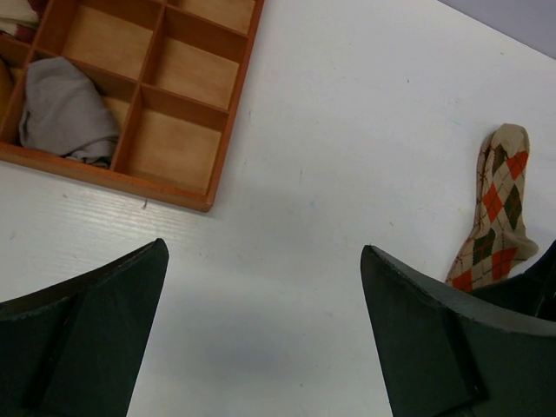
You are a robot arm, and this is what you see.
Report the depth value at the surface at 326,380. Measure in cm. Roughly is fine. 36 cm.
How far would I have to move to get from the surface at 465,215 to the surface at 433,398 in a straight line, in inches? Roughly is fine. 17 in.
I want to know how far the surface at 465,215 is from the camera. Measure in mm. 444 mm.
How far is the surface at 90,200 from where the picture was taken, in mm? 316 mm.
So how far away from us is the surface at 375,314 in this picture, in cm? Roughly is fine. 13 cm.
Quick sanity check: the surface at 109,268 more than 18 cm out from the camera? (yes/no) No.
